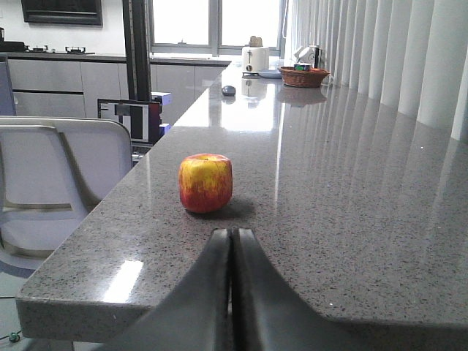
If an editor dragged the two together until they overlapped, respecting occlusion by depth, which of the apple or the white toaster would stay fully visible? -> the apple
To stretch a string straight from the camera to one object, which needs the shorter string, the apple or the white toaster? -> the apple
